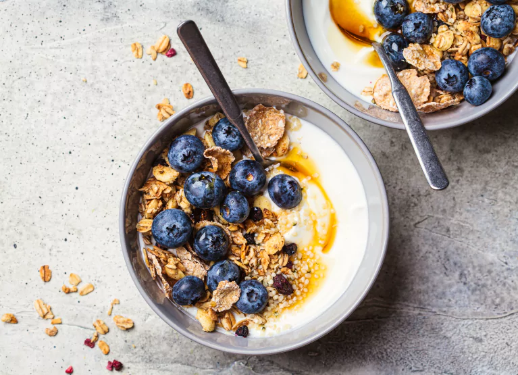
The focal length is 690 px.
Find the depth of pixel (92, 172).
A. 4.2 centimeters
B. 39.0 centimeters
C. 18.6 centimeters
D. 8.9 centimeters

B

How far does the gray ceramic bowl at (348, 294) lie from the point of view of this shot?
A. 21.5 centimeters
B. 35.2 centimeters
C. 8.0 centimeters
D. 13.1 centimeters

B

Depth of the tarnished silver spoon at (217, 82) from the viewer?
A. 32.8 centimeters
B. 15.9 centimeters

A

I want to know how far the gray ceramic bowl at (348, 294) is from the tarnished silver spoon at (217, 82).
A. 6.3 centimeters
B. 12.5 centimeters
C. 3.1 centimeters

B

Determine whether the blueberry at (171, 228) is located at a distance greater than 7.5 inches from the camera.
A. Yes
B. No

A

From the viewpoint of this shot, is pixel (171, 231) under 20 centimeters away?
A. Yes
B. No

B

